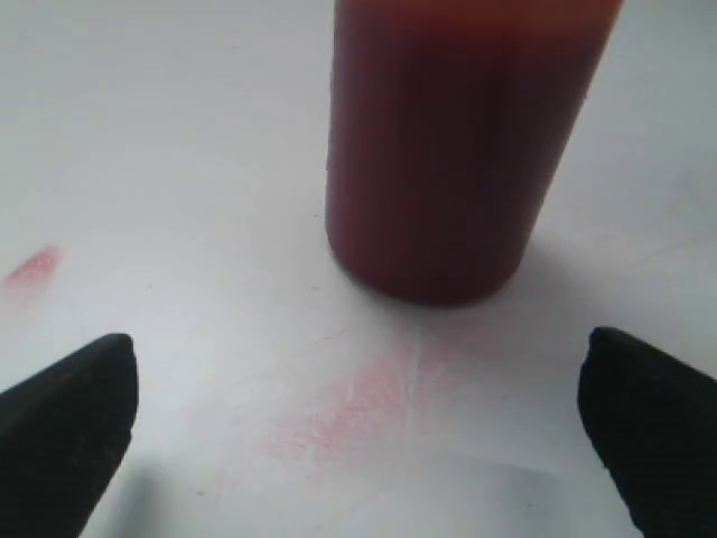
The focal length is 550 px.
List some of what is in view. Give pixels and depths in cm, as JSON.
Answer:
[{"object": "bottle", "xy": [455, 147], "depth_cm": 13.3}]

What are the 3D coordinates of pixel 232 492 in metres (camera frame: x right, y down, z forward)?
(-0.028, 0.056, 0.126)

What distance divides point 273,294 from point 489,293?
6.9cm

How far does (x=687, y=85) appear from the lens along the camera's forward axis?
0.315 metres

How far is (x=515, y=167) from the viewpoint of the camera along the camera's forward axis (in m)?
0.140

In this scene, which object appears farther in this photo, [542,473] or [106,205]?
[106,205]

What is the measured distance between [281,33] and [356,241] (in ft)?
0.617

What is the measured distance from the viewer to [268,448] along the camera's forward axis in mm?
135

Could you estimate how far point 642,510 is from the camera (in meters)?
0.090

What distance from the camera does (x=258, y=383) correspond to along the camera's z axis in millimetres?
147

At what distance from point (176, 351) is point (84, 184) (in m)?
0.085

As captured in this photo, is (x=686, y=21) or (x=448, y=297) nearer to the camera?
(x=448, y=297)

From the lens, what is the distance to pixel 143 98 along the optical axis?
0.811 ft

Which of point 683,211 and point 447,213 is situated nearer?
point 447,213

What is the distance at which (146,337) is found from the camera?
0.154m

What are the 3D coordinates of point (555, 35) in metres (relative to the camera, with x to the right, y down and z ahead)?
(0.042, -0.044, 0.117)

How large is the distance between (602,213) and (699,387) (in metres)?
0.147

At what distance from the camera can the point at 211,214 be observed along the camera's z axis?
194 mm
